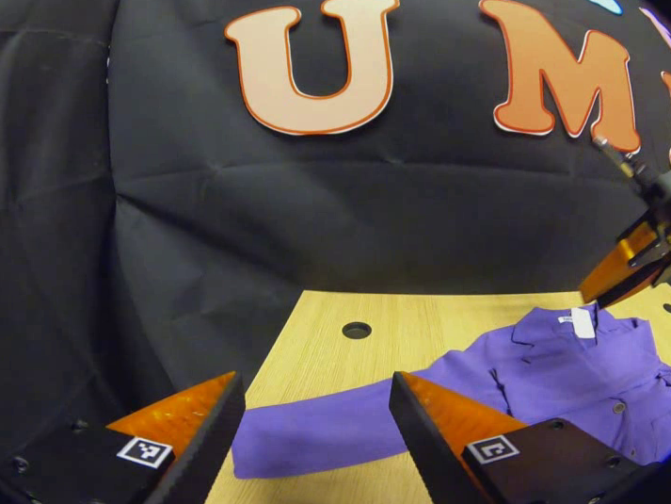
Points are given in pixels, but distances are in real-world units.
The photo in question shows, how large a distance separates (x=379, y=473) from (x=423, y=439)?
29.2cm

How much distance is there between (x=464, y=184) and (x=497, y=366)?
1.265ft

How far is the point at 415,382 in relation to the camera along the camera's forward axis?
0.130 m

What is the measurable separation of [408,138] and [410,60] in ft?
0.532

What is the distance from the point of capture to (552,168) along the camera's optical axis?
0.455 metres

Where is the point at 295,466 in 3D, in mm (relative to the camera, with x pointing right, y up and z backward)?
(-42, -302, -280)

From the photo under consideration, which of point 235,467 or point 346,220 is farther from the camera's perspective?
point 346,220

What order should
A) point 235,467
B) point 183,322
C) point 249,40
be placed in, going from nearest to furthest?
1. point 235,467
2. point 249,40
3. point 183,322

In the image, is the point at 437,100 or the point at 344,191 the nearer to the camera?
the point at 437,100

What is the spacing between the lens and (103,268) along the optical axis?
51.2 cm

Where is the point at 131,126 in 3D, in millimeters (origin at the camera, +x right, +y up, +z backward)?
(-432, 309, -483)

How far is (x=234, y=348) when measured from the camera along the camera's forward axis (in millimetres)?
742

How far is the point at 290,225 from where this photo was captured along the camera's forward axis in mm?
607

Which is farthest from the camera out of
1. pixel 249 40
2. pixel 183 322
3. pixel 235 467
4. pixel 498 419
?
pixel 183 322

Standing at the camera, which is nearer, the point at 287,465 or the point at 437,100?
the point at 287,465

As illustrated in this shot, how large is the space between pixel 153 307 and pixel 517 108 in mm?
918

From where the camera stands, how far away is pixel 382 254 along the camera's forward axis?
63.3cm

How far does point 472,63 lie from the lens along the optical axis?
38.2cm

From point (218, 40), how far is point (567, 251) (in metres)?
0.896

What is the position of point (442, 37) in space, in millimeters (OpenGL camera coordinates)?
(196, 415, -365)

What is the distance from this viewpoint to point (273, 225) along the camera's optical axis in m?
0.608

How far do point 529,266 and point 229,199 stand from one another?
68.9cm

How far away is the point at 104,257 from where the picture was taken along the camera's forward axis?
51.2 cm
